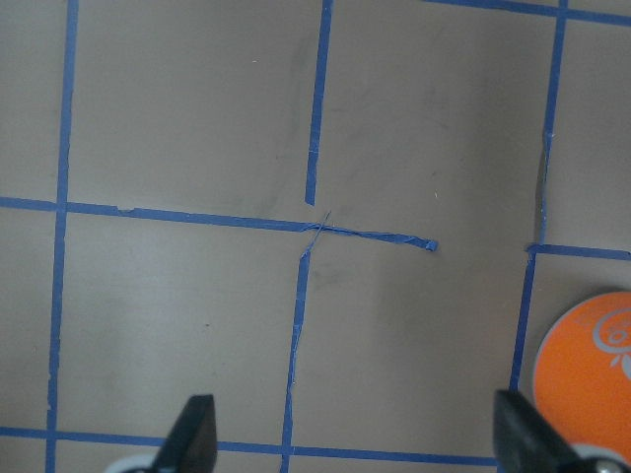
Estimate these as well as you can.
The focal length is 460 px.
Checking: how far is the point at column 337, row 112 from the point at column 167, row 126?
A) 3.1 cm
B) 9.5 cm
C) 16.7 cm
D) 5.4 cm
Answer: C)
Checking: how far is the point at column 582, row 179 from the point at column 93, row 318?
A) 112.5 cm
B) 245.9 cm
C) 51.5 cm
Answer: C)
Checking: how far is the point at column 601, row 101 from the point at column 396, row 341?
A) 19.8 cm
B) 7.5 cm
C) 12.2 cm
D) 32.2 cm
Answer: D)
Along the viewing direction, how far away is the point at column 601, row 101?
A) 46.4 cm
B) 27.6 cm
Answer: A)
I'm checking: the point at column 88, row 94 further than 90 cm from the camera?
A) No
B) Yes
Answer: A)
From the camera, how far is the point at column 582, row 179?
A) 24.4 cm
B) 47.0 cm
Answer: B)
